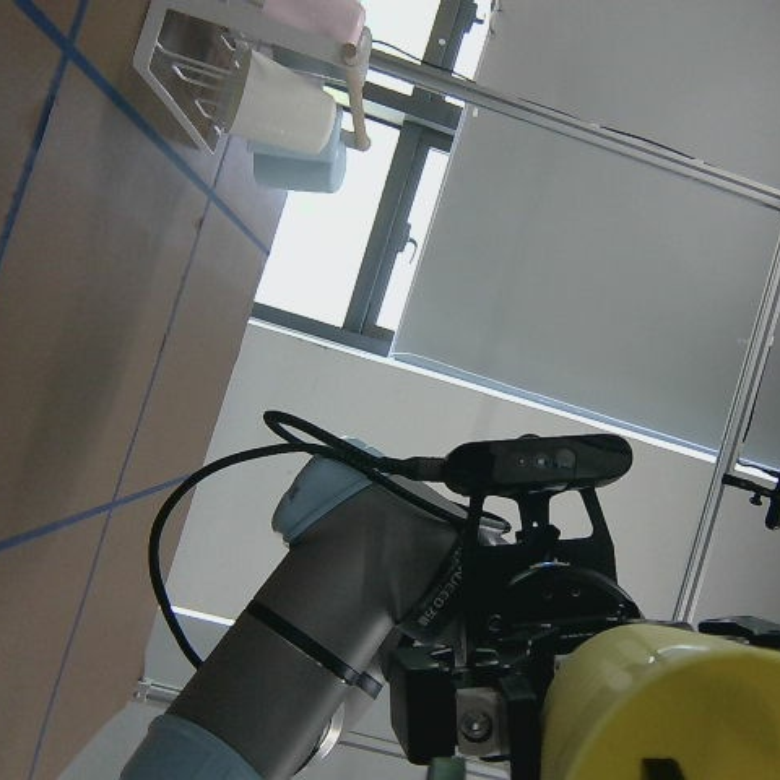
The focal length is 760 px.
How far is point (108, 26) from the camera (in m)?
0.58
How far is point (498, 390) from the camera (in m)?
2.55
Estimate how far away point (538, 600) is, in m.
0.32
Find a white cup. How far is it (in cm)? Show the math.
Location: (272, 106)
Opposite edges: (224, 86), (332, 122)
Span in the image = √((332 − 224)² + (122 − 86)²) = 114 px
Real span ≈ 9.9 cm
Depth = focal length × real span / span in the image = 760 × 9.9 / 114 = 66.0 cm
